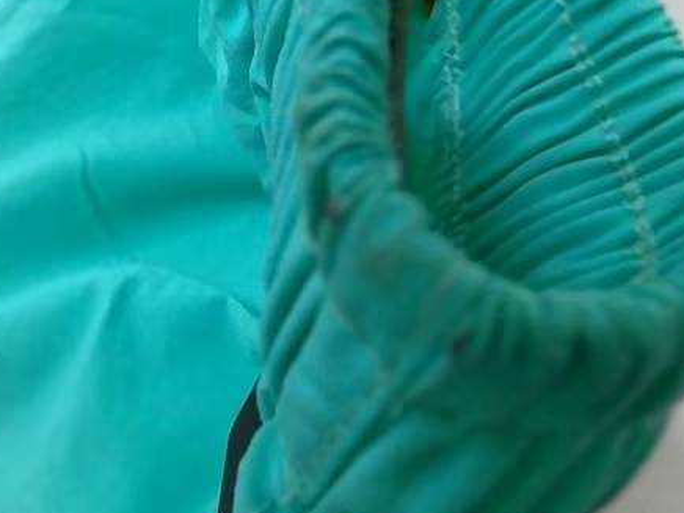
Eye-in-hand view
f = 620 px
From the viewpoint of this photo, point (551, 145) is 6.9 centimetres away.
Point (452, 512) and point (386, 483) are 0.7 centimetres apart.
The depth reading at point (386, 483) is 6.2 centimetres.
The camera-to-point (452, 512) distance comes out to 6.1 centimetres.
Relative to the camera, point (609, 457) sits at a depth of 6.5 centimetres.
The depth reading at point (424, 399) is 6.0 centimetres.
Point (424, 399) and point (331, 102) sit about 3.0 centimetres from each other.
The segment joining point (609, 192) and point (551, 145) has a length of 0.8 centimetres.
